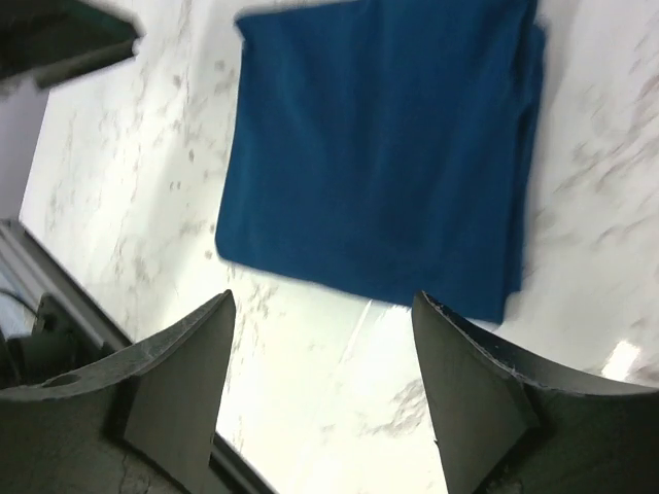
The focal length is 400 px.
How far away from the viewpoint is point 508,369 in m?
0.078

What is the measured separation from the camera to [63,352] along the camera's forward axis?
1.543 feet

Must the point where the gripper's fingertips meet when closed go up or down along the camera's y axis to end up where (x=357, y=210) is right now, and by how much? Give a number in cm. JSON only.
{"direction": "up", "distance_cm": 4.6}

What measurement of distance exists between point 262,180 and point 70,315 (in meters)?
0.378

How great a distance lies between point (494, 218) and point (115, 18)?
0.840ft

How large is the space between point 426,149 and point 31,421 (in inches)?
9.78

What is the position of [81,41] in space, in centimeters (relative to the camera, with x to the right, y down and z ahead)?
(-14.5, -12.1, 23.4)

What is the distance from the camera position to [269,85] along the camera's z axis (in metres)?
0.306

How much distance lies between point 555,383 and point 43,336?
55.6 cm

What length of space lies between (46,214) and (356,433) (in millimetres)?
542

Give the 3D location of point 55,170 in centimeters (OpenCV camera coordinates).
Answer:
(-38.7, -11.0, 56.5)

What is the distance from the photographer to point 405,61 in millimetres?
261

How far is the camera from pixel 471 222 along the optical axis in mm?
243

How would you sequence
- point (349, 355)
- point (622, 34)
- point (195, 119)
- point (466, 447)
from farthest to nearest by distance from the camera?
point (195, 119), point (349, 355), point (622, 34), point (466, 447)

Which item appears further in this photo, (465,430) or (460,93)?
(460,93)

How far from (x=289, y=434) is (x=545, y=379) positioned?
0.293 metres

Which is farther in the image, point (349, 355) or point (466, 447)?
point (349, 355)

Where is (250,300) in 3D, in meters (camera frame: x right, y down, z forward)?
(-0.068, 0.046, 0.355)

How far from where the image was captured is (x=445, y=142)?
0.836 feet

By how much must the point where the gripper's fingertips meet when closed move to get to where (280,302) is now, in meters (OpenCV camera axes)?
(-0.037, 0.024, 0.188)

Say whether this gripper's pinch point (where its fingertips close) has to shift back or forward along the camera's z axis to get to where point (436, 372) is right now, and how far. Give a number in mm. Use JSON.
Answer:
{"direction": "back", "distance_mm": 32}

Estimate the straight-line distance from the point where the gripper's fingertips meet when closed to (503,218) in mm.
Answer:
134

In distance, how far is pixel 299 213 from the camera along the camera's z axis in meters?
0.293

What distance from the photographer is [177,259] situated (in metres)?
0.411

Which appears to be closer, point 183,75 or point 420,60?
point 420,60

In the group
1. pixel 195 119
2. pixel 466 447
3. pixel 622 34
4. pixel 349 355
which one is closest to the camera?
pixel 466 447

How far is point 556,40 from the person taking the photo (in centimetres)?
23.4
